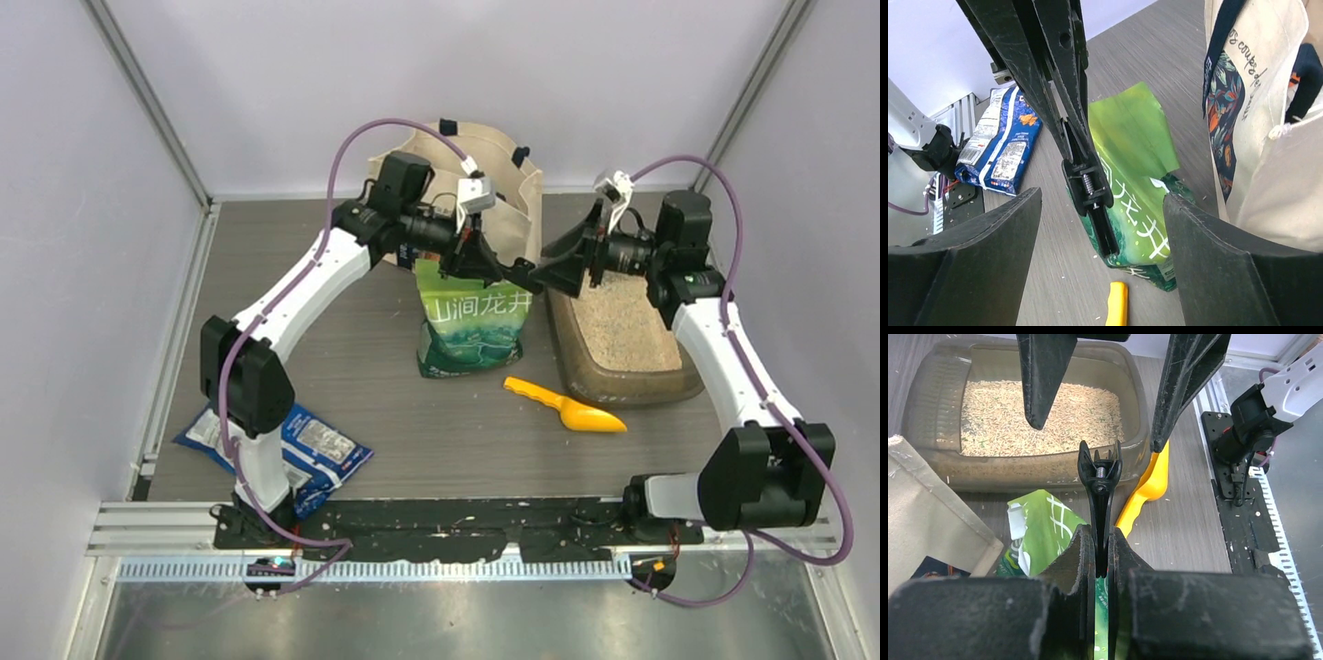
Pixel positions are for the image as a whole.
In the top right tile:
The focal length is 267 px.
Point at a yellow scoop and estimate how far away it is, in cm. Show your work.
Pixel: (1118, 301)
Endpoints: (1107, 303), (1128, 303)
Size in the image = 1128 - 1107 = 21 px
True size ≈ 2.9 cm
Depth = focal length · true size / size in the image = 267 · 2.9 / 21 = 36.9 cm
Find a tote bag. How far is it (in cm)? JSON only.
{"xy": [1269, 136], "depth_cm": 16.0}
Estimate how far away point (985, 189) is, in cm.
56.8
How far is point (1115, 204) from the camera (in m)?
0.301
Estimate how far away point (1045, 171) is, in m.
0.562
